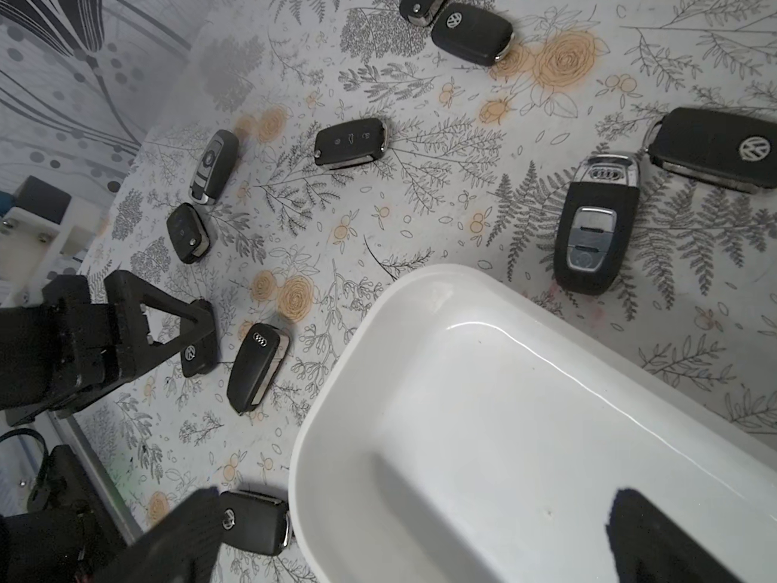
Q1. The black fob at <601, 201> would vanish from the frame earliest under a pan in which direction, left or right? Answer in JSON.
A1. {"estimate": "left"}

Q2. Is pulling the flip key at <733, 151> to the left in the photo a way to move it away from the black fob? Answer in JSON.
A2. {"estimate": "no"}

